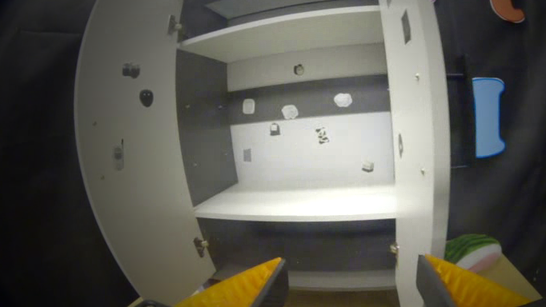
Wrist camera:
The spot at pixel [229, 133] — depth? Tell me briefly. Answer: Approximately 0.830 m.
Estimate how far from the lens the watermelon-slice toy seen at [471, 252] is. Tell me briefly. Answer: Roughly 0.522 m from the viewpoint.
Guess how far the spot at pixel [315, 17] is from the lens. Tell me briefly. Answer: 0.450 m from the camera.
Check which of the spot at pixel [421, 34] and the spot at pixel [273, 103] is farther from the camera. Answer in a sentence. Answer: The spot at pixel [273, 103] is further.
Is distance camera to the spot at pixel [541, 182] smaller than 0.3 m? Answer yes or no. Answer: no
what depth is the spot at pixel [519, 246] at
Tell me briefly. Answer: Around 0.663 m.
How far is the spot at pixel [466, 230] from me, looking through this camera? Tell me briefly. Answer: Estimated at 0.750 m.
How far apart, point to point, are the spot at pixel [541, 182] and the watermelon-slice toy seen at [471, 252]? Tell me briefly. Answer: About 0.519 m.
